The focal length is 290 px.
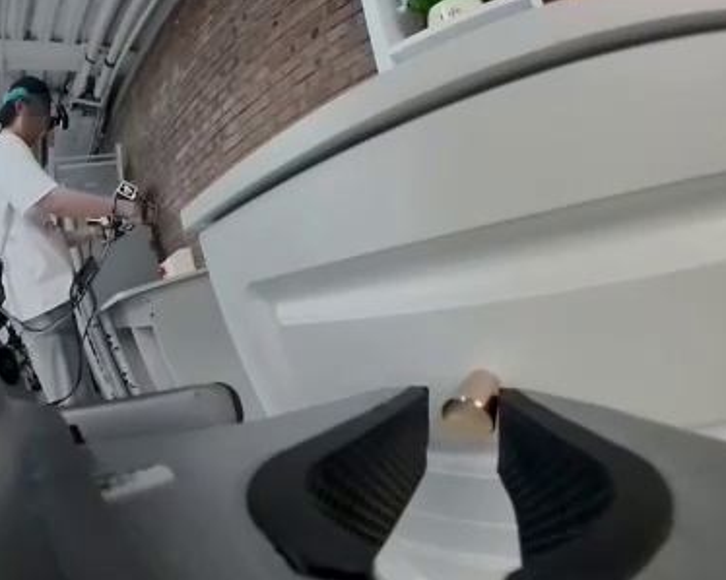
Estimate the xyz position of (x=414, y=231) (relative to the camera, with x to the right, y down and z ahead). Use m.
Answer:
(0.018, -0.021, 0.103)

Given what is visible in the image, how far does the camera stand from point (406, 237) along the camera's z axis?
0.347 feet

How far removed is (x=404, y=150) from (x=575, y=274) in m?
0.075

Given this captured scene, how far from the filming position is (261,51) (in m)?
0.992

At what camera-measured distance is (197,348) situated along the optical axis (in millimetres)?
749

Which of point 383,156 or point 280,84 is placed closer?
point 383,156

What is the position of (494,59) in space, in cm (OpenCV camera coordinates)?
(3.6, -7.2, 6.7)

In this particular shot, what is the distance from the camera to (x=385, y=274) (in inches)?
4.74

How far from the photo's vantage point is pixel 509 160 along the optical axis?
0.254 ft

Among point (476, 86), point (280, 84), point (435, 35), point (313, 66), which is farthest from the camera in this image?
point (280, 84)

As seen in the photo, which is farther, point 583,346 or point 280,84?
point 280,84

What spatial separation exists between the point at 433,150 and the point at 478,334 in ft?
0.229

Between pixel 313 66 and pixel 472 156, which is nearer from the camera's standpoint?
pixel 472 156

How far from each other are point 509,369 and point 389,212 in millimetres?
75

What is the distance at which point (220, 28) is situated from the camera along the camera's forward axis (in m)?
1.118

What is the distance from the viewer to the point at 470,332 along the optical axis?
0.348 ft

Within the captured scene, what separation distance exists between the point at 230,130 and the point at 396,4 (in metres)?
1.017

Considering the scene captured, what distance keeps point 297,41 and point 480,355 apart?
1231 millimetres

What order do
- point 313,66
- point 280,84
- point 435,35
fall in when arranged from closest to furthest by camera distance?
point 435,35 → point 313,66 → point 280,84

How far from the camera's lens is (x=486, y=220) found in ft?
0.287

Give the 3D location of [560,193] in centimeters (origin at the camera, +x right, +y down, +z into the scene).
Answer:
(5.8, -2.9, 7.1)

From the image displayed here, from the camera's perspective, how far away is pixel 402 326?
4.80 inches

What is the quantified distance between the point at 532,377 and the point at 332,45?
1.104m
